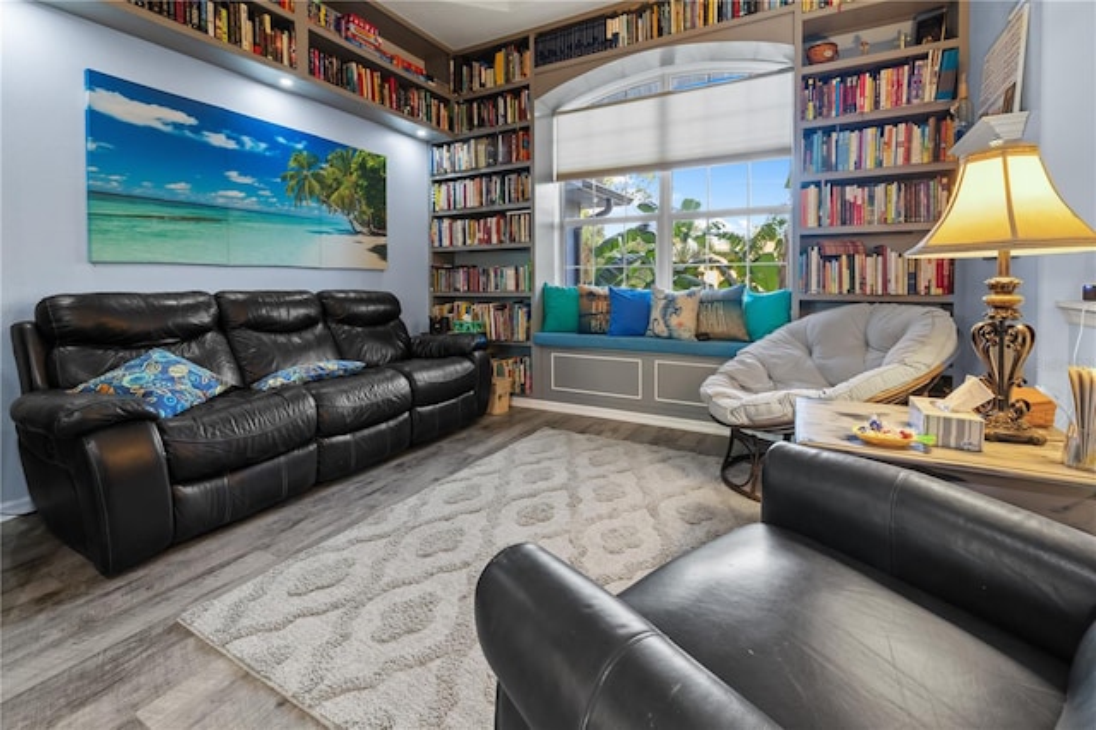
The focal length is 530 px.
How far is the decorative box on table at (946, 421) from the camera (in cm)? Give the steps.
Edges: (908, 417), (984, 432)
True span ~ 19.5 cm
Span in the image = sqrt((984 - 908)**2 + (432 - 417)**2) = 77 px
Depth = focal length * true span / span in the image = 530 * 19.5 / 77 = 134.2 cm
